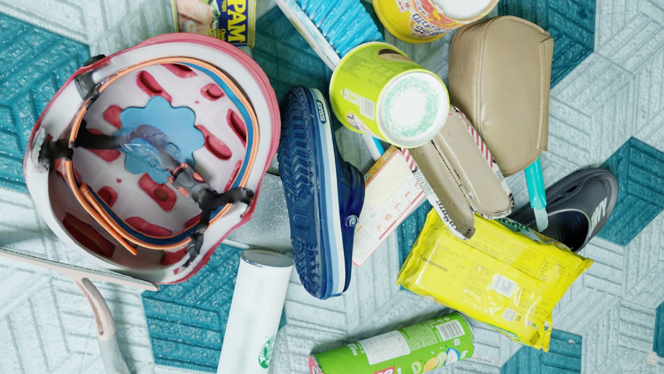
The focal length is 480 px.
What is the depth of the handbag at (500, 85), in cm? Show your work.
Edge pixels: (513, 16), (503, 175)
Physical size across the line of sight ≈ 21.4 cm
Apparent size = √((513 - 503)² + (175 - 16)²) = 159 px
Depth = focal length · physical size / apparent size = 480 · 21.4 / 159 = 64.6 cm
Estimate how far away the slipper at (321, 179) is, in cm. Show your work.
Edge pixels: (303, 86), (338, 295)
Physical size across the line of sight ≈ 25.0 cm
Apparent size = √((338 - 303)² + (295 - 86)²) = 212 px
Depth = focal length · physical size / apparent size = 480 · 25.0 / 212 = 56.6 cm
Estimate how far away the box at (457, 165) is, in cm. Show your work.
Edge pixels: (449, 108), (511, 210)
Physical size across the line of sight ≈ 14.7 cm
Apparent size = √((511 - 449)² + (210 - 108)²) = 119 px
Depth = focal length · physical size / apparent size = 480 · 14.7 / 119 = 59.3 cm
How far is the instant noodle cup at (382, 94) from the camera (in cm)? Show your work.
Edge pixels: (337, 65), (437, 134)
Physical size across the line of sight ≈ 13.4 cm
Apparent size = √((437 - 337)² + (134 - 65)²) = 121 px
Depth = focal length · physical size / apparent size = 480 · 13.4 / 121 = 53.2 cm
